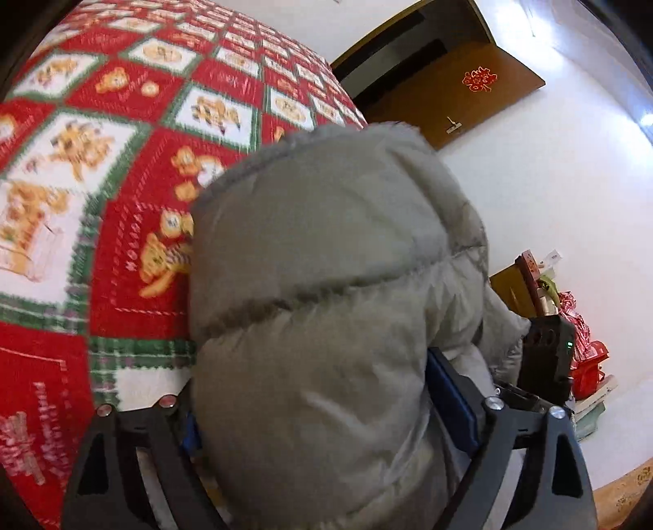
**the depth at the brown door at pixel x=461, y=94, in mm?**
Estimated at 1479 mm.

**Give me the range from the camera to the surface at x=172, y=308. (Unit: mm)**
105 mm from the camera.

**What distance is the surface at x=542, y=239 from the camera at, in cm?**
It's 118 cm away.

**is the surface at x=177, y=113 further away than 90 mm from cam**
Yes.

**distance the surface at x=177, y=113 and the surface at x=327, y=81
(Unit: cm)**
Estimated: 67 cm.

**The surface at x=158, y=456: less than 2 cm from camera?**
No.

